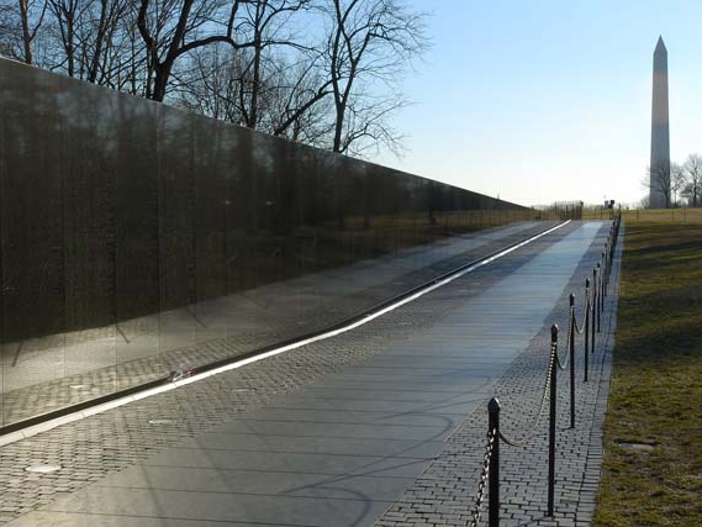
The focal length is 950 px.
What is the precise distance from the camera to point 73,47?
100ft

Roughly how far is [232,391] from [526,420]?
3.36 m

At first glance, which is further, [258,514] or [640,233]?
[640,233]

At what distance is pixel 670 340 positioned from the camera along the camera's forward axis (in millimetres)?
13893

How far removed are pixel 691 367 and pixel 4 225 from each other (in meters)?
8.05

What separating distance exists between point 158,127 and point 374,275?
9864 millimetres

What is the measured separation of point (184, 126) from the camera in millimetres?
11640

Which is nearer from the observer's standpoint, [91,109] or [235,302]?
[91,109]

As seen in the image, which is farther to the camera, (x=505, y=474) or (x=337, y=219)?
(x=337, y=219)

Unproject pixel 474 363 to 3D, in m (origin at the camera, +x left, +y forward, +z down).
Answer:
(-1.57, 12.08, 1.28)

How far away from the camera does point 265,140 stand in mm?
14198

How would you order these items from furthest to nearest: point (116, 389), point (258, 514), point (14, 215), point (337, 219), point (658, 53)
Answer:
point (658, 53) → point (337, 219) → point (116, 389) → point (14, 215) → point (258, 514)

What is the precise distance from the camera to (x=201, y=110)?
3617cm

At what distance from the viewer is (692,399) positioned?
9.50 metres

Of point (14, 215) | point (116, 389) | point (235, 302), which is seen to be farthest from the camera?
point (235, 302)

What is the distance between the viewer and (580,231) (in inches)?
2052

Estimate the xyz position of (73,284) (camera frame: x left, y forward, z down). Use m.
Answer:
(2.77, 9.43, 0.21)

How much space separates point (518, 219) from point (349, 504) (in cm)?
5904

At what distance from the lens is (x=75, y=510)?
19.9 ft

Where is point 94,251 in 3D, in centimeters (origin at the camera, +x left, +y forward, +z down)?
(265, 976, -13)

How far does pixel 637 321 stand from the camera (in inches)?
639

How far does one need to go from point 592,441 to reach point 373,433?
185cm

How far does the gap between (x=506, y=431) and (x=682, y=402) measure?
7.23 ft
